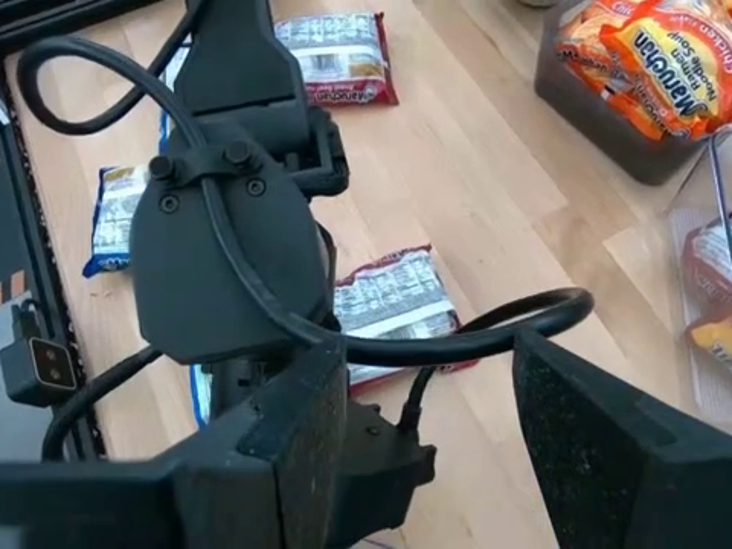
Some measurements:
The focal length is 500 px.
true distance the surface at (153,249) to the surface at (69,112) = 52.0 centimeters
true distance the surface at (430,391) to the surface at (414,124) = 28.2 centimeters
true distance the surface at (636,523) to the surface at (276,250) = 11.9 centimeters
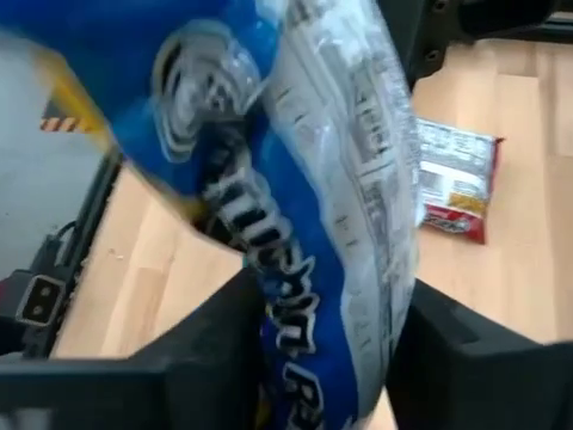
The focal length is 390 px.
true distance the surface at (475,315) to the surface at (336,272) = 2.9 centimeters
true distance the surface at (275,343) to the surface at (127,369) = 4.2 centimeters
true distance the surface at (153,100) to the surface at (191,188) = 1.5 centimeters
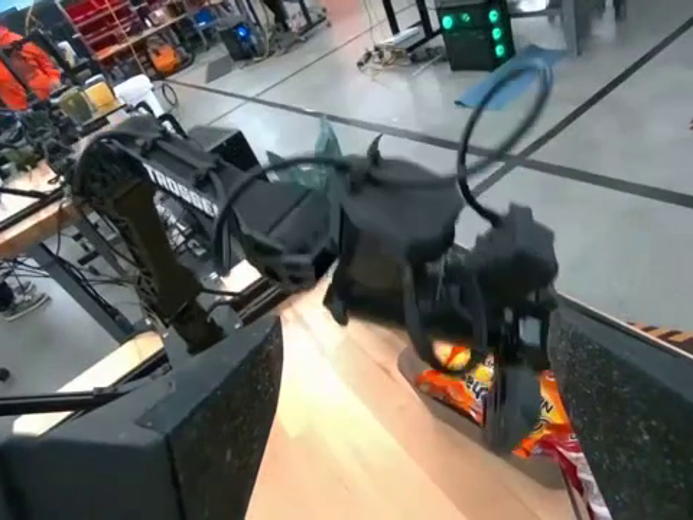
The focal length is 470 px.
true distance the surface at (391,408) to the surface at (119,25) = 544.9 centimeters
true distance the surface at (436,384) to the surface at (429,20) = 446.1 centimeters
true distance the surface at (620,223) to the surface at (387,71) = 301.3 centimeters
